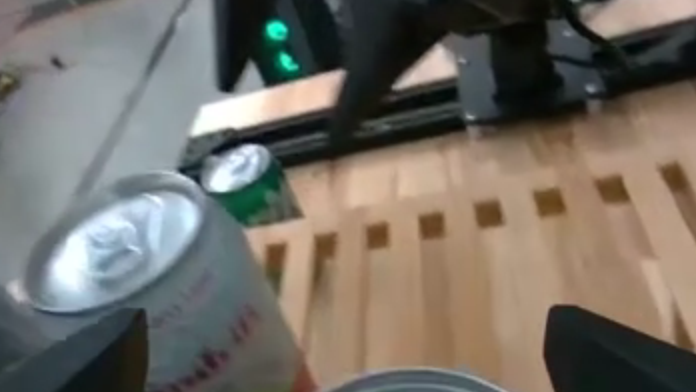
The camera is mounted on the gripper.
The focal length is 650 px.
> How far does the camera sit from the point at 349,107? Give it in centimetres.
29.7 cm from the camera.
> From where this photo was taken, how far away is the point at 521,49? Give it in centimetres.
Somewhere near 60.0 cm.
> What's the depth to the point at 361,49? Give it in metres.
The point at 361,49 sits about 0.279 m away.
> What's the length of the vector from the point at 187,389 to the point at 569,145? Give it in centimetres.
Somewhere around 49.6 cm.
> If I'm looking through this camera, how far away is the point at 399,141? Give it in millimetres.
Approximately 671 mm.
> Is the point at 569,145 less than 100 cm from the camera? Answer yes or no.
yes
